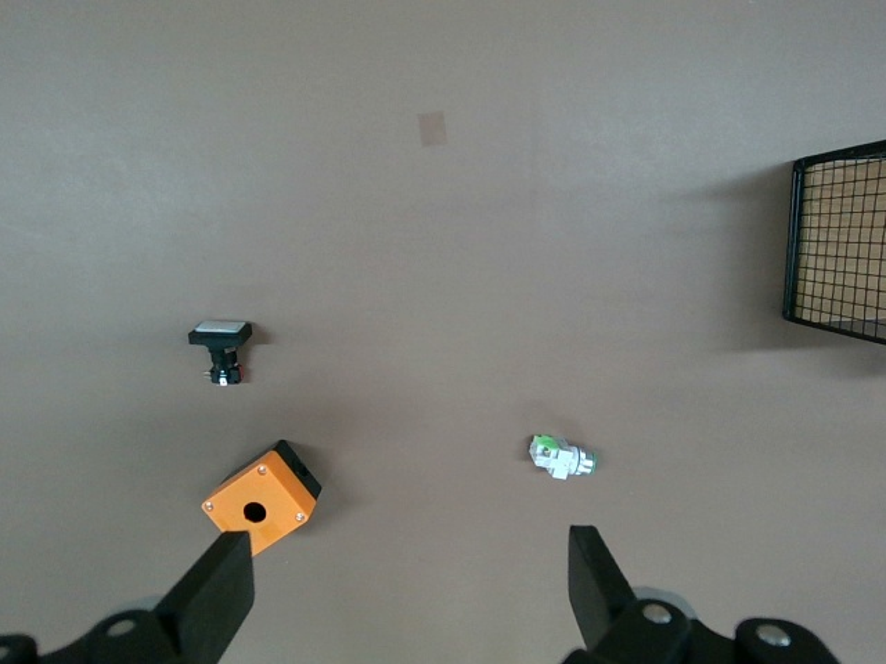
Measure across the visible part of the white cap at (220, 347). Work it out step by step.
Real span ≈ 6.5 cm
Opposite edges: (220, 320), (220, 385)
Span in pixels = 385 - 320 = 65 px
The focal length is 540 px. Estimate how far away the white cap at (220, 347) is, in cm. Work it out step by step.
Distance = focal length * real span / span in pixels = 540 * 6.5 / 65 = 54.0 cm
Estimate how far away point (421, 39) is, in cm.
48.4
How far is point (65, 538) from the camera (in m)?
0.576
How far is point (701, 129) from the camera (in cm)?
50.3
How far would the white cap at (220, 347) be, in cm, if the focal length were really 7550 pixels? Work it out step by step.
Distance = focal length * real span / span in pixels = 7550 * 6.5 / 65 = 755.0 cm
